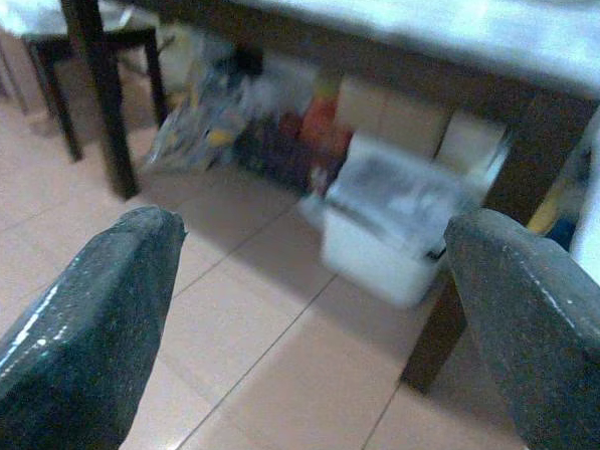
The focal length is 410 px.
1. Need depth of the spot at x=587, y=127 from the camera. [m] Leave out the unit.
0.433
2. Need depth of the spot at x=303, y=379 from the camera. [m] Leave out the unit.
0.883
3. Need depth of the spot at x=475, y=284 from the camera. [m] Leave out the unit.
0.091
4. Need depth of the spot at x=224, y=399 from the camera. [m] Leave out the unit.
0.844
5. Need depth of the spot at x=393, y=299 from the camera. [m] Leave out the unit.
1.035
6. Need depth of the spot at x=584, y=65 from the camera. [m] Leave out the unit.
0.417
